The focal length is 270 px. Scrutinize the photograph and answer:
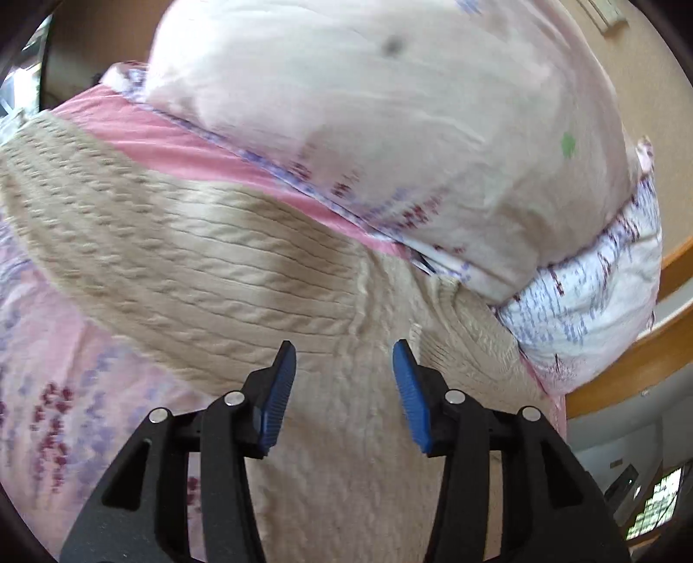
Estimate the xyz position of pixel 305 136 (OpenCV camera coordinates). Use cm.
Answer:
(-2.8, -10.5, 16.8)

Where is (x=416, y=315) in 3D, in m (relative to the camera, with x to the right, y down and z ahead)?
(0.067, 0.031, 0.241)

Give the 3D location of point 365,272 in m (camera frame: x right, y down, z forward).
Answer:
(0.017, -0.009, 0.224)

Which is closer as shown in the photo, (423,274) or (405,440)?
(405,440)

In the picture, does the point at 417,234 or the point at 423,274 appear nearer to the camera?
the point at 417,234

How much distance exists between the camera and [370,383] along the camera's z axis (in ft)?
0.592

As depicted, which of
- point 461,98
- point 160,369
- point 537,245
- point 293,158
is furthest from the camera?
point 537,245

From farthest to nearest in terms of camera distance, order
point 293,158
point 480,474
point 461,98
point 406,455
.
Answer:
point 293,158, point 406,455, point 461,98, point 480,474

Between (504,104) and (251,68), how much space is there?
17.9 cm

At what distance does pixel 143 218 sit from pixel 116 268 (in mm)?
40

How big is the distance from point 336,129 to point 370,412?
0.649ft

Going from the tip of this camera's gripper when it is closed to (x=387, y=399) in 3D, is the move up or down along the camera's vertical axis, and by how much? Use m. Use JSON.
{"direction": "down", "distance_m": 0.052}

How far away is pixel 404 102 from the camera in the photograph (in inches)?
5.63

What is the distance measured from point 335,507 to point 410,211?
228 millimetres

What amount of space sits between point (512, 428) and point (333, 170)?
19.8cm

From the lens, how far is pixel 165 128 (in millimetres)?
174

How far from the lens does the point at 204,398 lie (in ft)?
0.403

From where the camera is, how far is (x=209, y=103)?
15.5cm

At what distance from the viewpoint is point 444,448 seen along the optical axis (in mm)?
63

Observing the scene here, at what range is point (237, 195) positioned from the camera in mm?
157

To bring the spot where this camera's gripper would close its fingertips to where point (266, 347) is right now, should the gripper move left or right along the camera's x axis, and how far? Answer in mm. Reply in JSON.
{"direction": "left", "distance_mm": 46}

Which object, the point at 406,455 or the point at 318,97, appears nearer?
the point at 318,97

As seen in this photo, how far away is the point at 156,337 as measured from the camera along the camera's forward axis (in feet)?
0.384

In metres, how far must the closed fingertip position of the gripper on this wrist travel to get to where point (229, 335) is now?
0.066

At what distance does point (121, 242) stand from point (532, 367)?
1.881ft

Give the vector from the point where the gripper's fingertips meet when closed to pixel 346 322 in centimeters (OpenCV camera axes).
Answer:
(0.1, -0.6, 6.0)

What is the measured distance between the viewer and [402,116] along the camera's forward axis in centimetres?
15.0
